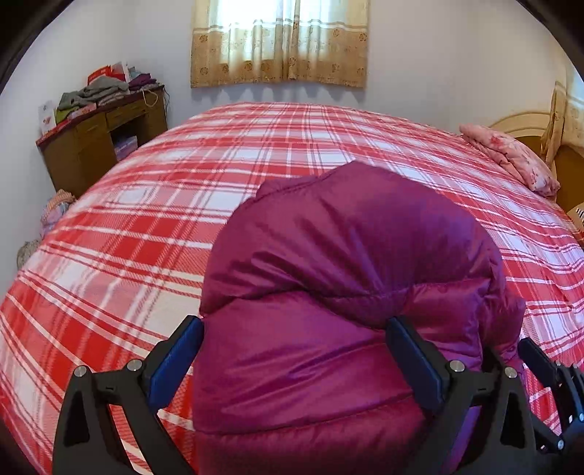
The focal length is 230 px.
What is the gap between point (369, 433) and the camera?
0.227ft

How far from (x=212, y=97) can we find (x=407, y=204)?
7.202 ft

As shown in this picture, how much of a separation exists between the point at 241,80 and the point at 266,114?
1.24 m

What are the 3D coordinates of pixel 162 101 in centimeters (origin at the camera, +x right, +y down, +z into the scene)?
(-121.6, -141.6, 150.8)

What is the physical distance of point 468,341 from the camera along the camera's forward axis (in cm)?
9.0

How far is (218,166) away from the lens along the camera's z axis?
36.3cm

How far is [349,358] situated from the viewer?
94 millimetres

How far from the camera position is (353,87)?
1478 millimetres

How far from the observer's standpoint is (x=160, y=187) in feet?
1.03

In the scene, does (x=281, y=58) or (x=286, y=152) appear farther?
(x=281, y=58)

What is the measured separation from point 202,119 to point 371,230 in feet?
2.87

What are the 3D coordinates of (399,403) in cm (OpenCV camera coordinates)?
(4.8, 6.8, 7.7)

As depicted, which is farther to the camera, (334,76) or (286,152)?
(334,76)

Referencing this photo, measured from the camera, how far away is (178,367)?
3.10 inches

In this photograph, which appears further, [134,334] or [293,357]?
[134,334]

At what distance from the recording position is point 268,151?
1.368 feet

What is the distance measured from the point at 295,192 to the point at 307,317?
0.211 ft
